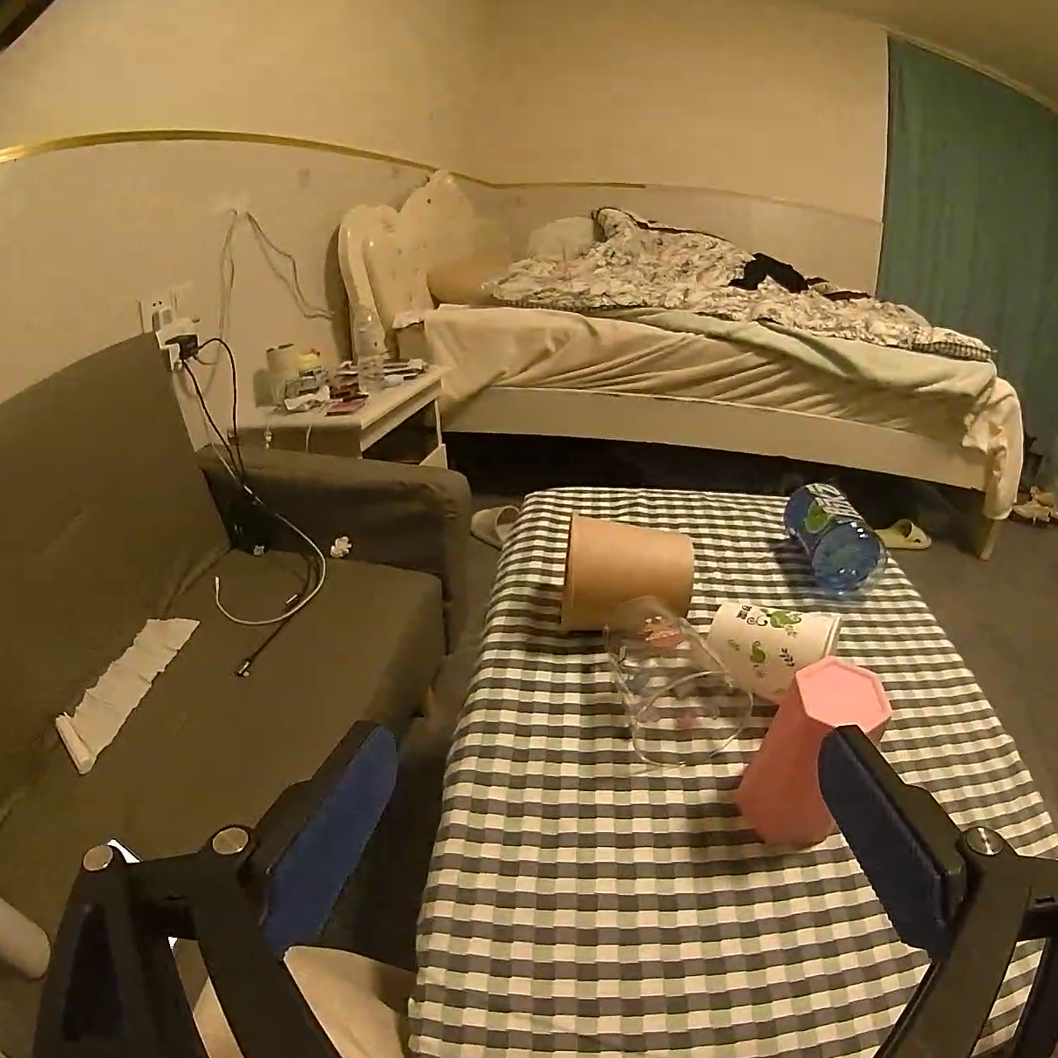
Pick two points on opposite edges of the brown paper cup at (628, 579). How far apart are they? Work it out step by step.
Physical span ~ 8.7 cm
Edge pixels: (564, 572), (691, 587)
Apparent span = sqrt((691 - 564)**2 + (587 - 572)**2) = 128 px
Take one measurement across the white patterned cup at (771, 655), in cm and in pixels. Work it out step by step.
Physical span ~ 5.7 cm
Edge pixels: (766, 698), (777, 609)
Apparent span = sqrt((777 - 766)**2 + (698 - 609)**2) = 90 px
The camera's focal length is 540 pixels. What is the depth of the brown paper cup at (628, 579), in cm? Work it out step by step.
Distance = focal length * physical span / apparent span = 540 * 8.7 / 128 = 36.7 cm
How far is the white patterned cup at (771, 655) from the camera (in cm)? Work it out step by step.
Distance = focal length * physical span / apparent span = 540 * 5.7 / 90 = 34.2 cm
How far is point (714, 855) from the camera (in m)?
0.256
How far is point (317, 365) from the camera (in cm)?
110.3
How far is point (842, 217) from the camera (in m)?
2.153
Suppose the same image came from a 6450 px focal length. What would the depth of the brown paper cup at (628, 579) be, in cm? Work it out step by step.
Distance = focal length * physical span / apparent span = 6450 * 8.7 / 128 = 438.4 cm
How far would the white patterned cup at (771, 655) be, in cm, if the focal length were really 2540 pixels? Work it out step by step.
Distance = focal length * physical span / apparent span = 2540 * 5.7 / 90 = 160.9 cm
